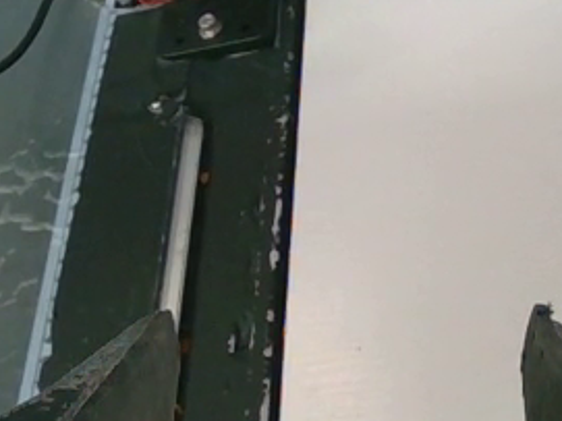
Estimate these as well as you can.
What's the z-distance of the spot at column 349, row 40 from the camera? Round it.
49 centimetres

how much farther is the spot at column 272, row 139 compared to the spot at column 382, row 407
Round it.
10 centimetres

distance camera the spot at column 233, row 401
Round it.
40 centimetres

